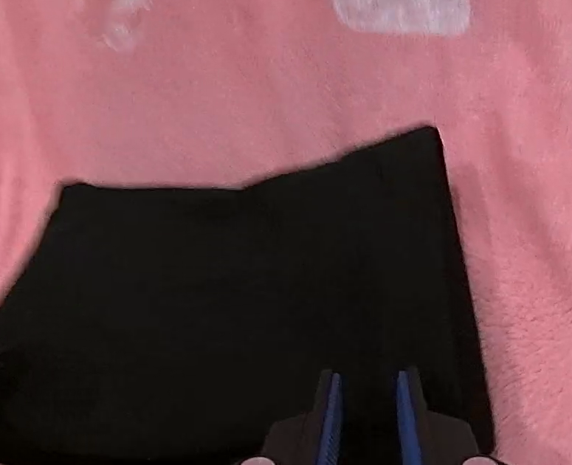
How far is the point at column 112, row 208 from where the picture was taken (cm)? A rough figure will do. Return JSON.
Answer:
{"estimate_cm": 32}
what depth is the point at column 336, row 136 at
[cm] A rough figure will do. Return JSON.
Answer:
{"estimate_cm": 31}
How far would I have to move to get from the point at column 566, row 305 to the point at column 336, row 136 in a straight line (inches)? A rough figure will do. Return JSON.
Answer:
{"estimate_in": 7}
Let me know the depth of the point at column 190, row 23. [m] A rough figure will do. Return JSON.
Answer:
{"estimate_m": 0.34}
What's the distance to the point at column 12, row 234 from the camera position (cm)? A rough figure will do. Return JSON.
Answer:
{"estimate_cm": 40}
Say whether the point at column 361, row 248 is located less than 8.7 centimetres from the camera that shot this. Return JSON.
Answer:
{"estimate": false}
